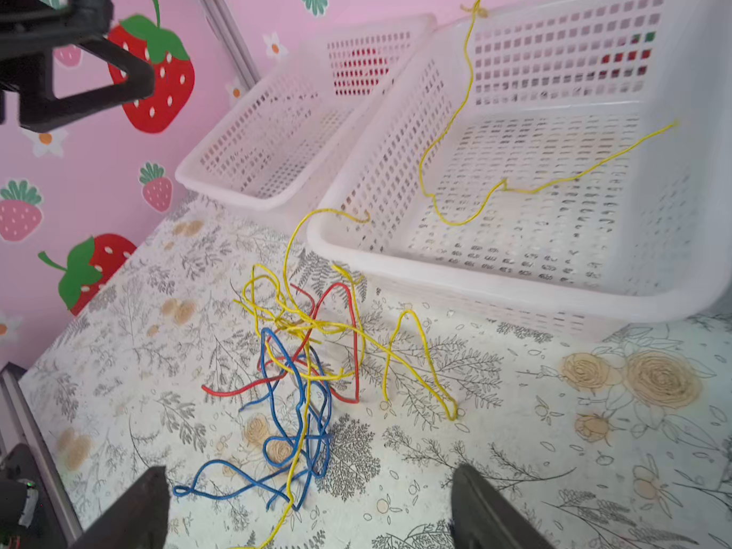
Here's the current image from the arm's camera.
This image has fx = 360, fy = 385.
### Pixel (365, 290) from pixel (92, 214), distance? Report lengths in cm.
Roughly 55.9 centimetres.

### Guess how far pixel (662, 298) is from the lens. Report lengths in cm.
Roughly 20.2 centimetres.

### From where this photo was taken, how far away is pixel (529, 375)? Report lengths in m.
Roughly 0.301 metres.

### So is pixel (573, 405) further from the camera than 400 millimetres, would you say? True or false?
False.

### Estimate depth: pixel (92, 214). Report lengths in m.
Roughly 0.599 metres.

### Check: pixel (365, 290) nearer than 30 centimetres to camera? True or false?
False.

